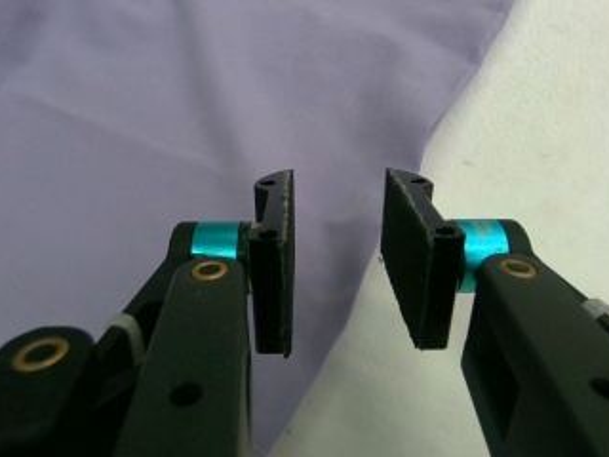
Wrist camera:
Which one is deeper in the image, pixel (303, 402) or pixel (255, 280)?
pixel (303, 402)
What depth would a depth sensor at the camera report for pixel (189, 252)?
0.086 m
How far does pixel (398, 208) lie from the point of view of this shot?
0.097 m
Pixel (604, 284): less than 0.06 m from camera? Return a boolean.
false
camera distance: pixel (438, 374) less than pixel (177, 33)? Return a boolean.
true
